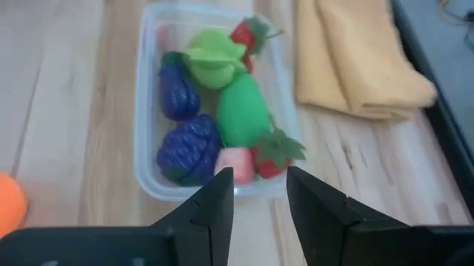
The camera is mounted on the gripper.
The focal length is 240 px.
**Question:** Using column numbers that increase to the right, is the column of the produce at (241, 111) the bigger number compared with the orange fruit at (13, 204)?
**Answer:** yes

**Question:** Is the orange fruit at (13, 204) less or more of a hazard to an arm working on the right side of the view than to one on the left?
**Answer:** less

